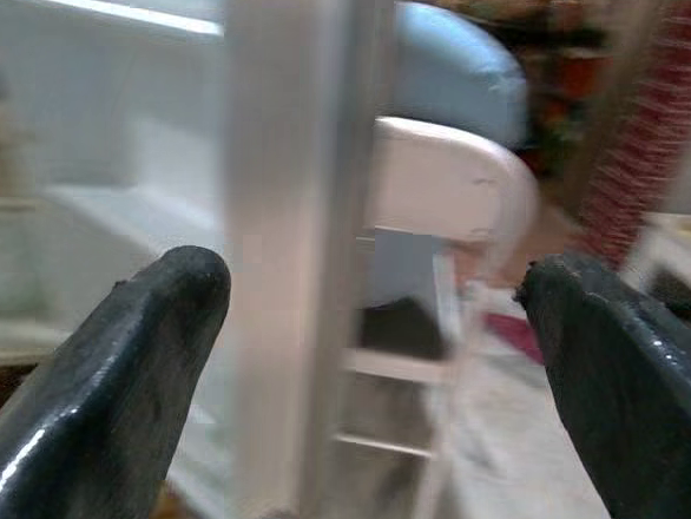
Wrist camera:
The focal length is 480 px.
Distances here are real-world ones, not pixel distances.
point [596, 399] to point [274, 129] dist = 27 centimeters
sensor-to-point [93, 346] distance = 6 centimeters
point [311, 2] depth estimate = 29 centimeters
